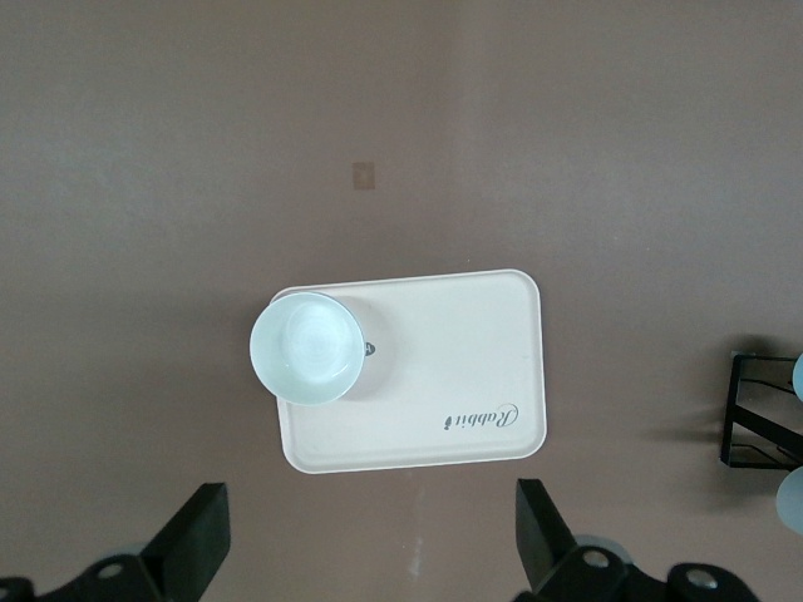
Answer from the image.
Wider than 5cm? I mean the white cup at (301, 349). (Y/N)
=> Y
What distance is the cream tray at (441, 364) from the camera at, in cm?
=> 55.9cm from the camera.
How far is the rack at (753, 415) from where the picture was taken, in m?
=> Looks like 0.517m.
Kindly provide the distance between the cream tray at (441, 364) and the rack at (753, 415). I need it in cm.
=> Around 33.9cm, point to point.
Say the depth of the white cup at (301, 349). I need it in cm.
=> Close to 54.5cm.
